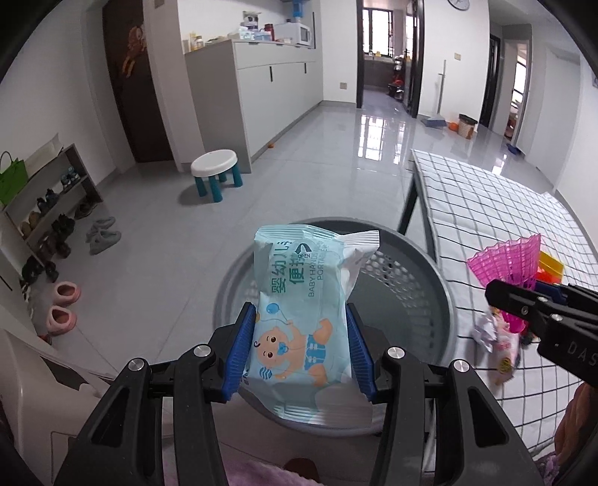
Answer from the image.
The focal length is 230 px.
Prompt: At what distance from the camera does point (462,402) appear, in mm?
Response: 44

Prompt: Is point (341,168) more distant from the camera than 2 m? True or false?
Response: false

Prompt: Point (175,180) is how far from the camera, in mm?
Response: 1389

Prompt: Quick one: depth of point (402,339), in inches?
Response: 12.0

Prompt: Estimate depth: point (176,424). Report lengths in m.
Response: 0.040

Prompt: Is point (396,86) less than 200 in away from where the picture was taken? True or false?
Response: true

